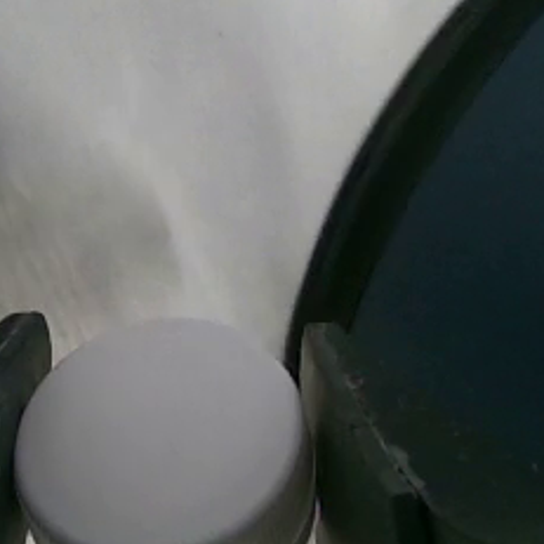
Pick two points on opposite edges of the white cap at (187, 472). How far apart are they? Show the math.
Real size ≈ 3.7 cm
Edges: (28, 517), (309, 438)
Size in pixels = sqrt((309 - 28)^2 + (517 - 438)^2) = 292 px
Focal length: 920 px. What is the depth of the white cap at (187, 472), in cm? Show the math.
Depth = focal length * real size / size in pixels = 920 * 3.7 / 292 = 11.7 cm
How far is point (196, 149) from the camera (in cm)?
17.0
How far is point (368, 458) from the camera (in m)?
0.094
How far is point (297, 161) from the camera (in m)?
0.187
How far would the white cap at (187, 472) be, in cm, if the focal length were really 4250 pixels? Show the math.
Depth = focal length * real size / size in pixels = 4250 * 3.7 / 292 = 53.9 cm
